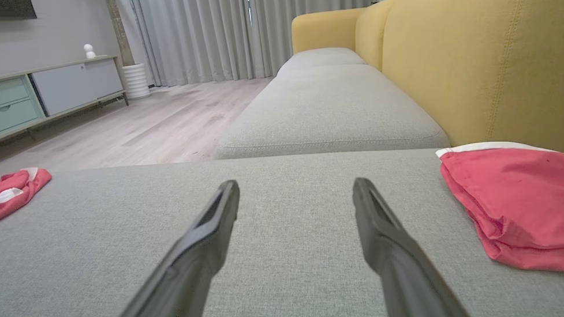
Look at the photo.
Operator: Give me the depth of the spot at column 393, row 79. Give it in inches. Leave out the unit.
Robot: 48.5
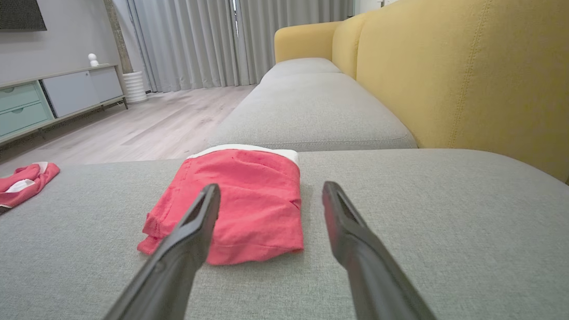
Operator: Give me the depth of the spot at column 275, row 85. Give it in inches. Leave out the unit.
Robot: 47.9
